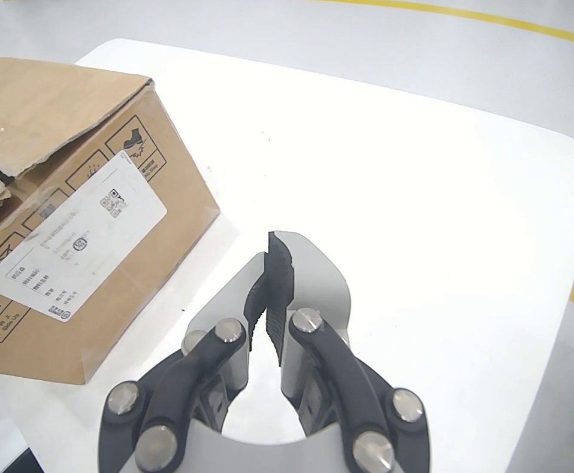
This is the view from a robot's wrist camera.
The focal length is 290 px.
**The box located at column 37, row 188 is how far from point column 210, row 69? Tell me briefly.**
approx 443 millimetres

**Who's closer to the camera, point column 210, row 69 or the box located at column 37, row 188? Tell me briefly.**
Looks like the box located at column 37, row 188.

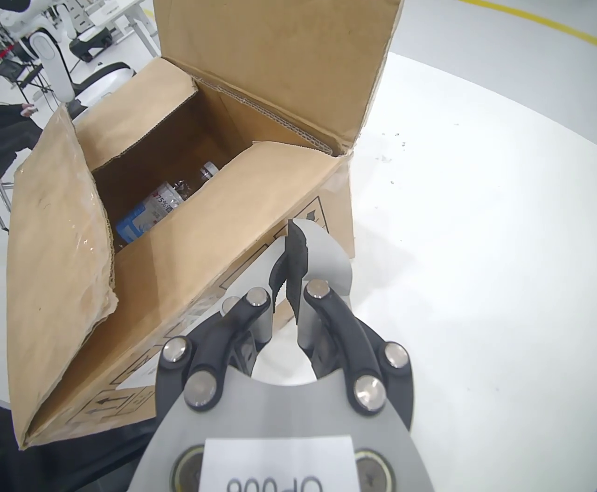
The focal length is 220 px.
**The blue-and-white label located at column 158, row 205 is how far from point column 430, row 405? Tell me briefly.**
approx 365 millimetres

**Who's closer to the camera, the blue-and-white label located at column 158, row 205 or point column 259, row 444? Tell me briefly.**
Looks like point column 259, row 444.

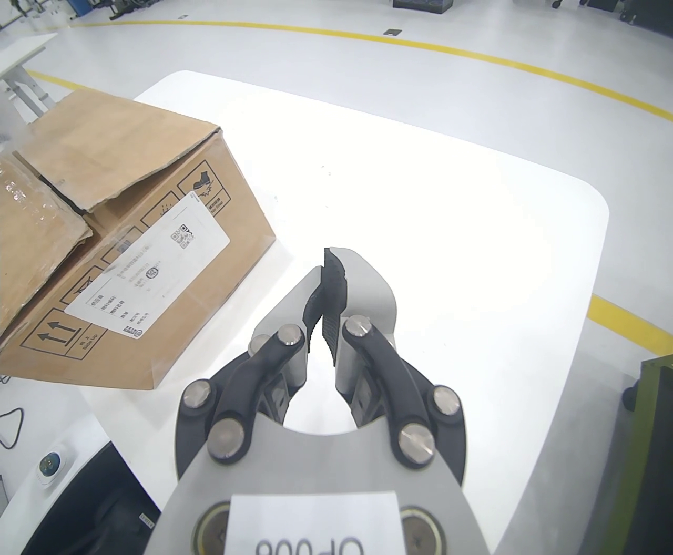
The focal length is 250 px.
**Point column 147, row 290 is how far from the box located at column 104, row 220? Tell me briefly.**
approx 71 millimetres

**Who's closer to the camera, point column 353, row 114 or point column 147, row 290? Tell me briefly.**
Looks like point column 147, row 290.

